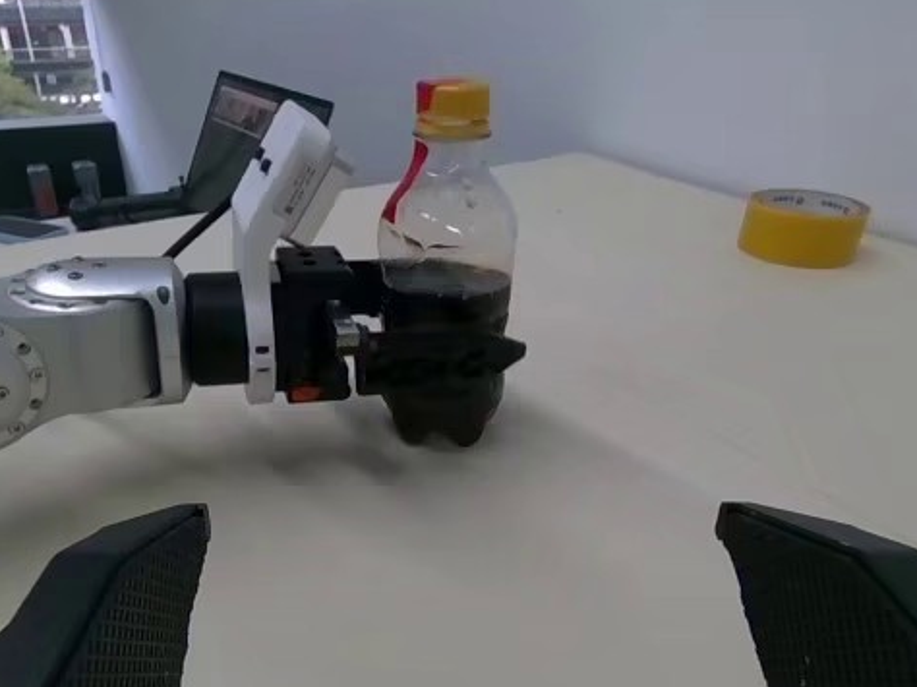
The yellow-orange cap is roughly 28mm across.
